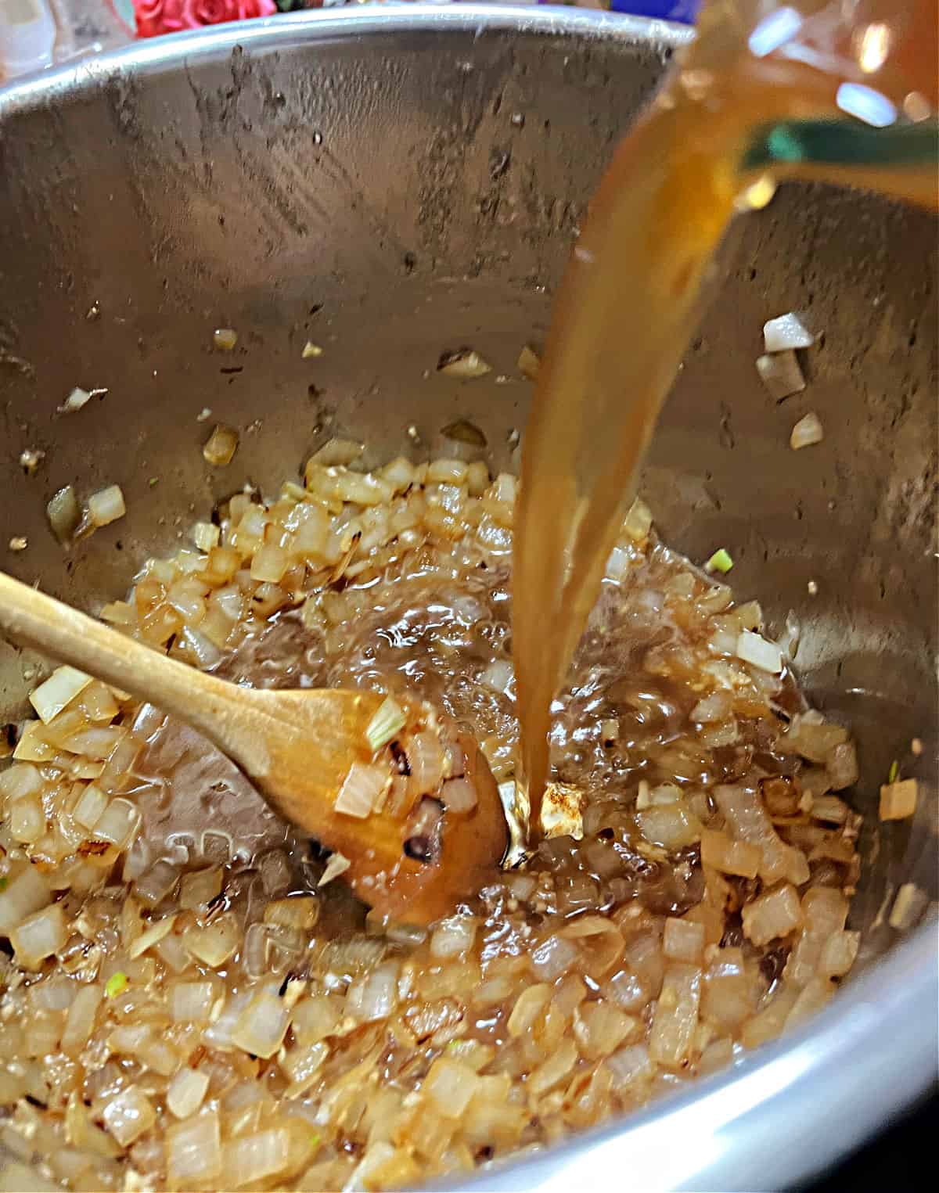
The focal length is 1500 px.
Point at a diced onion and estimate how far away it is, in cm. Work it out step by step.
Pixel: (675, 1015)
Endpoints: (666, 1067), (686, 965)
Span in pixels = sqrt((686 - 666)^2 + (1067 - 965)^2) = 104 px
True span: about 1.8 cm
Depth = focal length * true span / span in pixels = 1500 * 1.8 / 104 = 26.0 cm
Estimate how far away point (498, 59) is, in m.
0.28
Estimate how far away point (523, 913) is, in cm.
28.2
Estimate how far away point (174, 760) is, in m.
0.31
